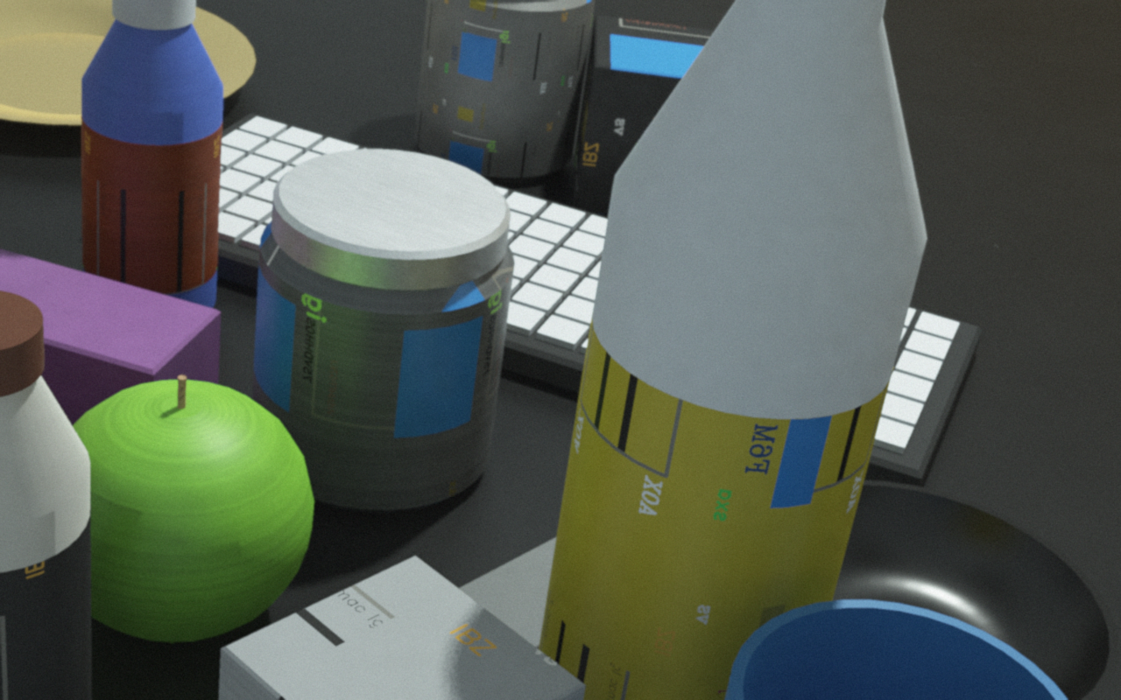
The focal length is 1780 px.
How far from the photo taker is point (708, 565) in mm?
435

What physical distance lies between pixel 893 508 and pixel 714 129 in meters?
0.259

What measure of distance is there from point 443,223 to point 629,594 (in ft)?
0.583

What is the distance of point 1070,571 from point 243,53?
51.0cm

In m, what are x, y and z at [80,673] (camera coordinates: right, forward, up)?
(-0.127, 0.472, -0.086)

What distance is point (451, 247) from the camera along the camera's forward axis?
0.568 metres

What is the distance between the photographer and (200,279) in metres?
0.700

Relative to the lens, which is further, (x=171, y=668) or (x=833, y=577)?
(x=171, y=668)

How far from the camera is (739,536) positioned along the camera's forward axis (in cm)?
43.1

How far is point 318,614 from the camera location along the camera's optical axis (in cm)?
42.7

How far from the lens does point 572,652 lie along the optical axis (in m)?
0.470

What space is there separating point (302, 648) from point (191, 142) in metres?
0.300

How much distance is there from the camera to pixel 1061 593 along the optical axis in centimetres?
59.0

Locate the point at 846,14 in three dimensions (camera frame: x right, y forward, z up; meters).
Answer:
(0.062, 0.387, 0.073)

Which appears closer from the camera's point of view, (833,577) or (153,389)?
(833,577)

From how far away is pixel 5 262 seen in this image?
65.8cm

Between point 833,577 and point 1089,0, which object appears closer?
point 833,577
